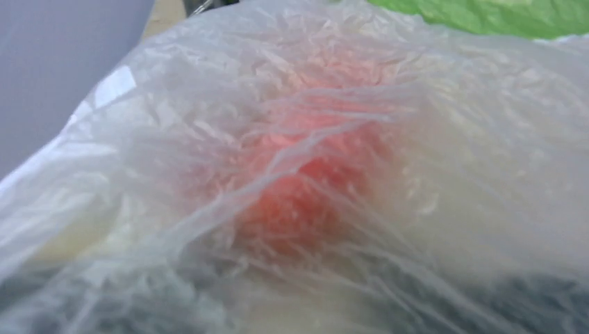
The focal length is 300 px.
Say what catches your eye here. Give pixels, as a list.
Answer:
- red fruit (298, 188)

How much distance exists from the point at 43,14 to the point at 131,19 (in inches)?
4.91

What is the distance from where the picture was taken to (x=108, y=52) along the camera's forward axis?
1.624 feet

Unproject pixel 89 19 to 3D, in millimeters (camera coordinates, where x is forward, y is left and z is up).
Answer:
(467, 330, 237)

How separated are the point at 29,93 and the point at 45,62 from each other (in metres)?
0.051

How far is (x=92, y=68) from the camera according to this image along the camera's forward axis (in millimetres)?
481

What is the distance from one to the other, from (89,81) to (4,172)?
0.576 feet

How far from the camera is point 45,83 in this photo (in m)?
0.433

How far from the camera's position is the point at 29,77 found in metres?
0.418

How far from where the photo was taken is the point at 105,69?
49.4cm

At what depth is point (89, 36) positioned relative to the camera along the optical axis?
46.9 cm

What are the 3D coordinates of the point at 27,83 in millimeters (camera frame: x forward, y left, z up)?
(417, 381, 123)

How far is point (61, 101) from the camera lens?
45.2 centimetres

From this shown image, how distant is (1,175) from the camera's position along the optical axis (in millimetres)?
409
